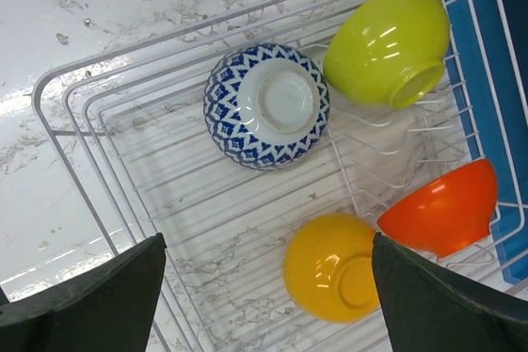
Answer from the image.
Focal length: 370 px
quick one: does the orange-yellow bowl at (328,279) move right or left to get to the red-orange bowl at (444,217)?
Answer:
right
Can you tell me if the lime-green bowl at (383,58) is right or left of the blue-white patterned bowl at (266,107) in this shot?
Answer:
right
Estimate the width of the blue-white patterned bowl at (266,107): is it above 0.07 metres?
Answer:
yep
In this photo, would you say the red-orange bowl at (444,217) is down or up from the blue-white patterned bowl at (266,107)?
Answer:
down
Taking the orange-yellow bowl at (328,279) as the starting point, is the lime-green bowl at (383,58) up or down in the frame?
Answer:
up
